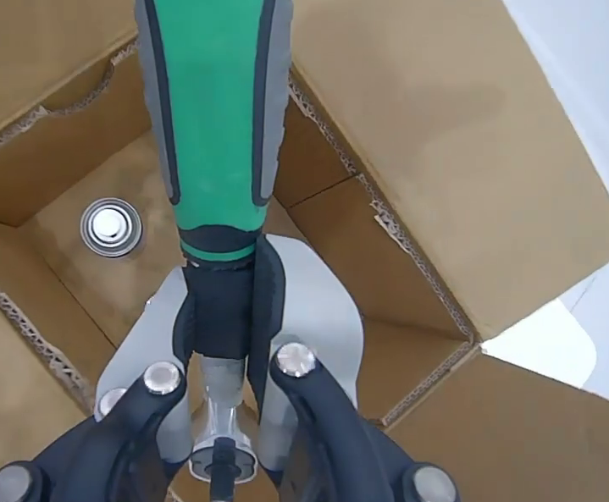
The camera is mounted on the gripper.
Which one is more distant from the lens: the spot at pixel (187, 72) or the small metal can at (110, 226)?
the small metal can at (110, 226)
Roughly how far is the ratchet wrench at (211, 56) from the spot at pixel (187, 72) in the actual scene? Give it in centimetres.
0.5cm
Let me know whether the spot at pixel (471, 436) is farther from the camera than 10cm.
yes
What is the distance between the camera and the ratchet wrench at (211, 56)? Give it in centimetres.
7.1cm
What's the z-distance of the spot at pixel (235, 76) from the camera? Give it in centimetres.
7.5cm
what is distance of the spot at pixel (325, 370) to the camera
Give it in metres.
0.083m
